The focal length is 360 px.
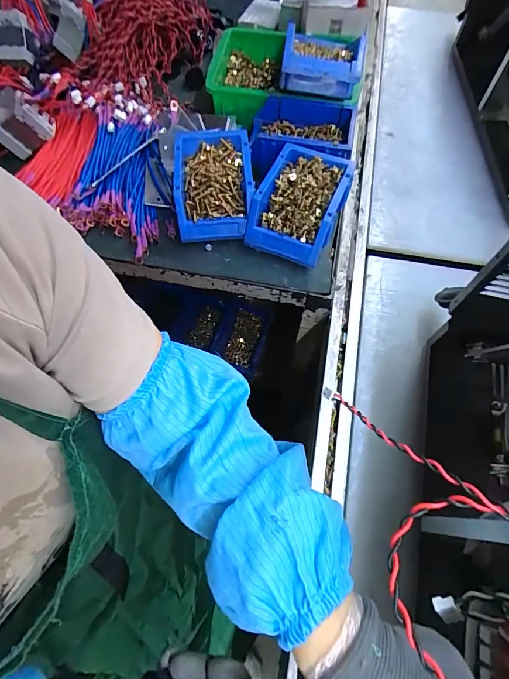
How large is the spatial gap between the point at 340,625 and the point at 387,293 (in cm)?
40.7

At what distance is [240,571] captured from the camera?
0.721ft

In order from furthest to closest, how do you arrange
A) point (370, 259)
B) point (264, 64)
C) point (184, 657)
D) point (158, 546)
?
point (264, 64), point (370, 259), point (158, 546), point (184, 657)

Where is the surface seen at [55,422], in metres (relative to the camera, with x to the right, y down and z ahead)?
(-0.121, 0.050, 0.219)

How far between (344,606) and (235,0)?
40.54 inches

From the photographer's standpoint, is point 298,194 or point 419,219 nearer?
point 298,194

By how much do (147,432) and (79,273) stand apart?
11.8cm

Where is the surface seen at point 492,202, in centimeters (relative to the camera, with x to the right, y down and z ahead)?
(36.8, -21.2, 55.7)

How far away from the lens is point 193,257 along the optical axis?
518 millimetres

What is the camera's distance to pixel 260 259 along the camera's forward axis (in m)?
0.522

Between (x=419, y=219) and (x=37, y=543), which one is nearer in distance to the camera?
(x=37, y=543)

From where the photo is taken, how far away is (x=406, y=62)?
0.730 m

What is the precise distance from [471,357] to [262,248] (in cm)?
29.7

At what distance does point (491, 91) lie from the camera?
63.4 centimetres

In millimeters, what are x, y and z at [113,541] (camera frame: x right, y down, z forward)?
(-153, 219, 391)

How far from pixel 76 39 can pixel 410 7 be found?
0.684m

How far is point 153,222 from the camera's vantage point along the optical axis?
1.741ft

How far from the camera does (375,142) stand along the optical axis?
0.654 meters

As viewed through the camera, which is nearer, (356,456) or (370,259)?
(356,456)

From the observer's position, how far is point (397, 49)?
0.726 meters

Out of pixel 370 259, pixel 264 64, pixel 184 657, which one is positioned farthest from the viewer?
pixel 264 64

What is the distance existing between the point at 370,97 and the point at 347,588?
0.767 metres

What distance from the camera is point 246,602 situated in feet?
0.709
